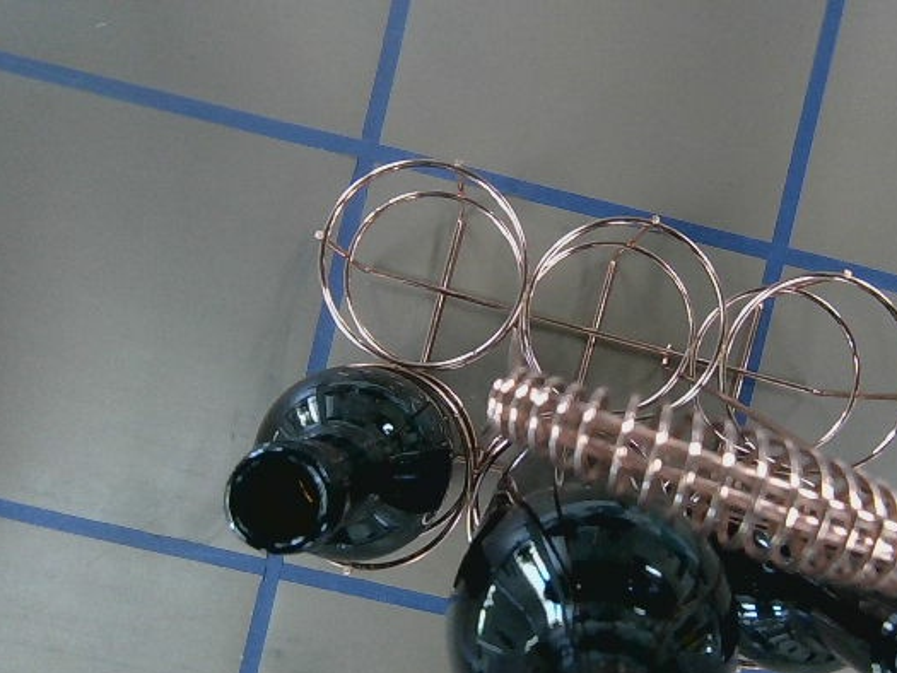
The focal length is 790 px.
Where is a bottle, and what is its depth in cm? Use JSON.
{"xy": [344, 477], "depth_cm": 20.0}
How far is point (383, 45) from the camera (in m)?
0.43
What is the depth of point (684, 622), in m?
0.18
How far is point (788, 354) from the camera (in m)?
0.45
